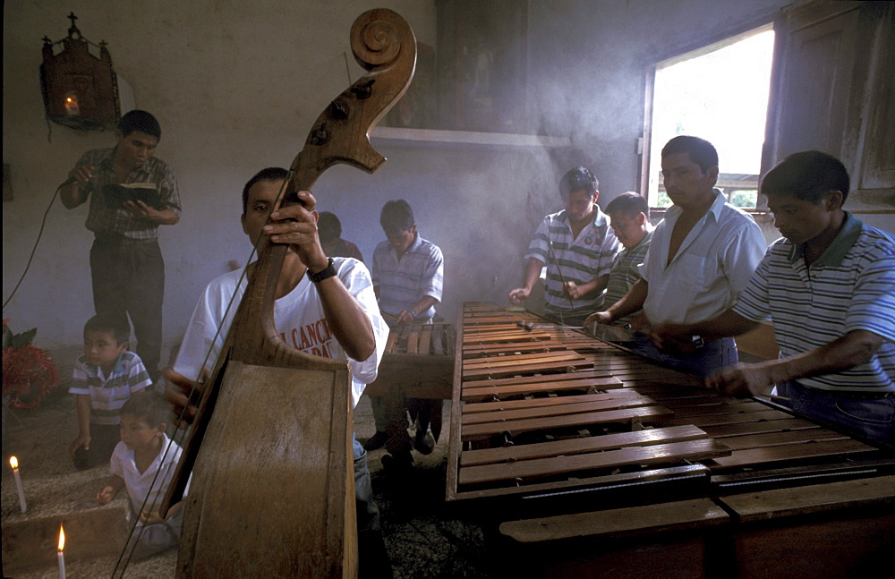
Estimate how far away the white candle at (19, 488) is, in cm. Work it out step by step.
Endpoints: (12, 455), (26, 512)
True size ~ 32.8 cm
Size in pixels = sqrt((26 - 12)**2 + (512 - 455)**2) = 59 px
Focal length ~ 480 px
Distance from the camera = focal length * true size / size in pixels = 480 * 32.8 / 59 = 266.8 cm
